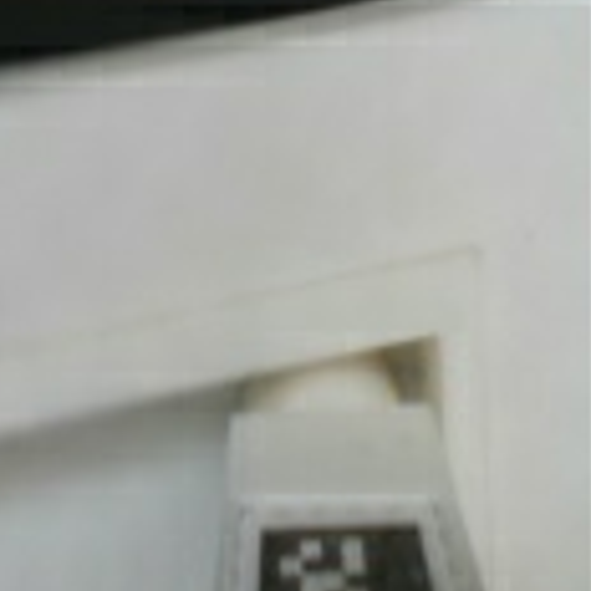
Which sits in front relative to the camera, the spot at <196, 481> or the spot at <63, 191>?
spot at <63, 191>
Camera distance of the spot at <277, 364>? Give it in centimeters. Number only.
12.6
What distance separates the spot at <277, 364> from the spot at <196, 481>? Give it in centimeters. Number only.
3.8
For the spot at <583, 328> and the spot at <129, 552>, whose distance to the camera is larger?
spot at <129, 552>
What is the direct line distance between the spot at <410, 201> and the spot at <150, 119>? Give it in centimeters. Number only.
4.0
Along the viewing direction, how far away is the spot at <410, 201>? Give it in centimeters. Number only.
12.3
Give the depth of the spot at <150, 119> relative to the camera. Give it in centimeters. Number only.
11.9
